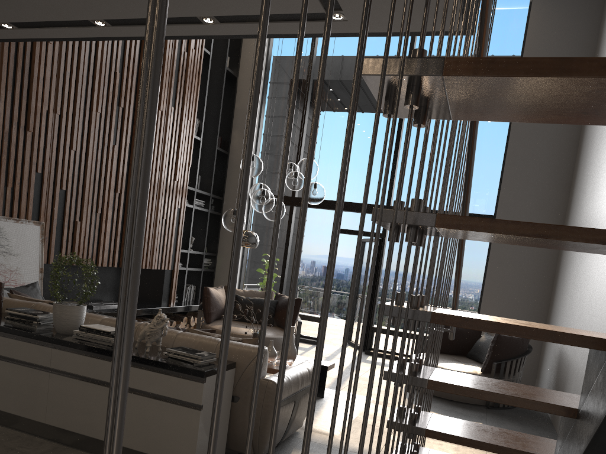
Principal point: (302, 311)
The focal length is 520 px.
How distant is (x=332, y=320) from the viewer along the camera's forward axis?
44.2ft

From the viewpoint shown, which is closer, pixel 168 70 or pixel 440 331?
pixel 440 331

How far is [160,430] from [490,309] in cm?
621

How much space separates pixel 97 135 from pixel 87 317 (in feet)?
10.6

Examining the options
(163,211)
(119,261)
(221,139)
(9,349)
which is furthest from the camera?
(221,139)

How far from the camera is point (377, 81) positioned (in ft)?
2.98

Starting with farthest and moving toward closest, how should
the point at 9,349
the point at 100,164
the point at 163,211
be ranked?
the point at 163,211, the point at 100,164, the point at 9,349

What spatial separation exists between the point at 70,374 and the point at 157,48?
3.46 meters

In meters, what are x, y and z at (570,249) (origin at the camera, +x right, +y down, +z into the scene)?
(0.61, -0.14, 1.19)

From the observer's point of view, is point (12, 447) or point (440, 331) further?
point (12, 447)

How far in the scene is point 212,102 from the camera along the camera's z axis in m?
8.93

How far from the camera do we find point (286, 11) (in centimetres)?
261

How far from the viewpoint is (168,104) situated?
23.9ft

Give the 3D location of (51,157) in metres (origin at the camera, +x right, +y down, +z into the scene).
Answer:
(-2.70, -1.65, 5.57)

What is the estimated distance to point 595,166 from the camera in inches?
227

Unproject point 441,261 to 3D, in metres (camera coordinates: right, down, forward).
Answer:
(0.52, -0.19, 1.95)

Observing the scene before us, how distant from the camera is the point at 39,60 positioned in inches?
206

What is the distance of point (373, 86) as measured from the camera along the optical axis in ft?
3.07

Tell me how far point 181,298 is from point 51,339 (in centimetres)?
536

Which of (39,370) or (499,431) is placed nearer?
(499,431)

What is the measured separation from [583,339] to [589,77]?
0.65 meters

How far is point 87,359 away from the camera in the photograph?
3.31 m

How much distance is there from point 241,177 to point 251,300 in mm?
7305
